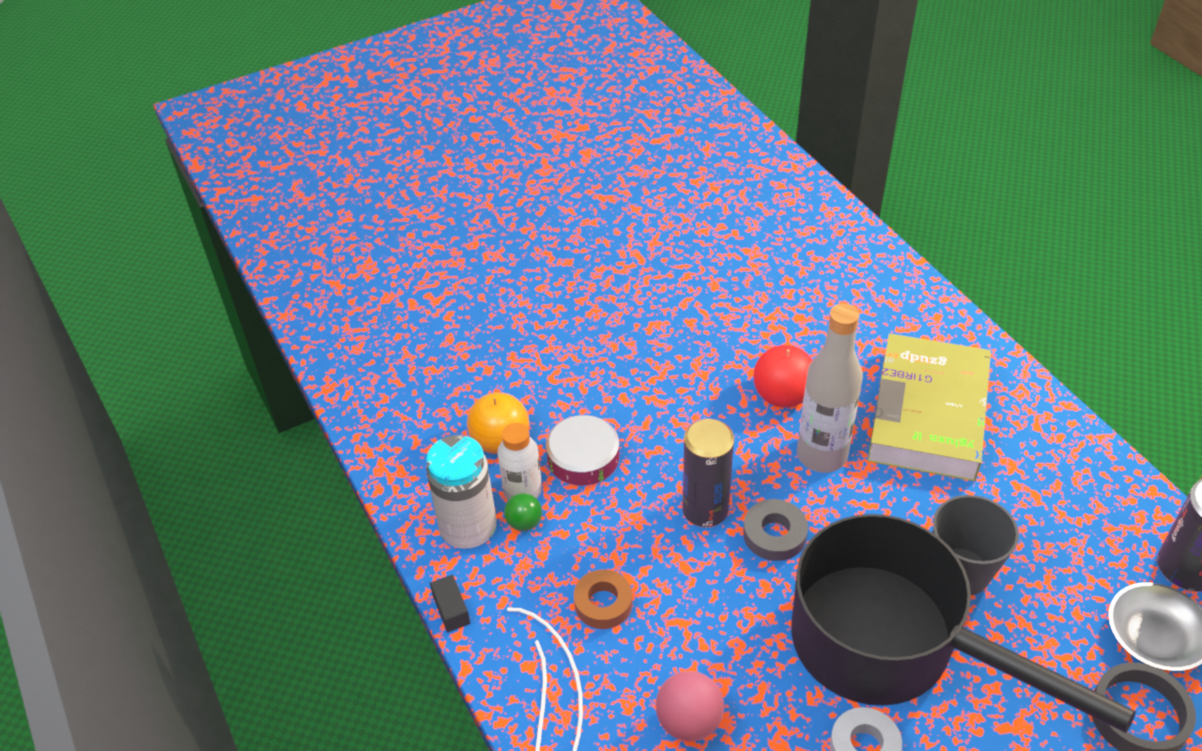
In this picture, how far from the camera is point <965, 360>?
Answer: Approximately 151 cm.
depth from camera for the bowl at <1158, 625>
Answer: Roughly 129 cm from the viewpoint.
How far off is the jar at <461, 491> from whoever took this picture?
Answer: I'd say 130 cm.
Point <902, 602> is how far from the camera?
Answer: The depth is 132 cm.
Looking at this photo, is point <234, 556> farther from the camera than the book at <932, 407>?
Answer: Yes
